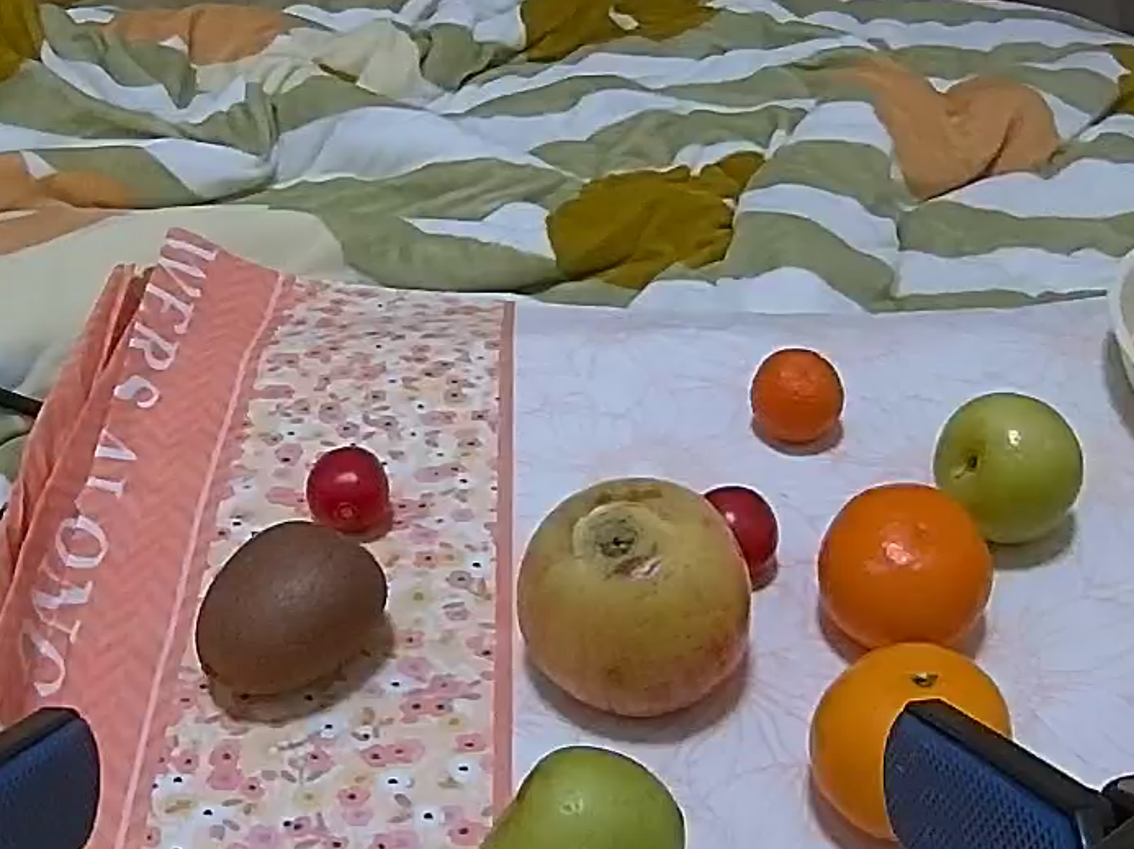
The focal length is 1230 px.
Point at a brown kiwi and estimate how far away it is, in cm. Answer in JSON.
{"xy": [295, 601], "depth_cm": 37.2}
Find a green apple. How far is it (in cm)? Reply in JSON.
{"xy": [1003, 453], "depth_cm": 40.1}
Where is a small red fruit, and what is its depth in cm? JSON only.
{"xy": [349, 489], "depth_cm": 43.3}
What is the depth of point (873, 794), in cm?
31.2
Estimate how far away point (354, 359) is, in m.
0.527
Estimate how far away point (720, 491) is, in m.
0.417
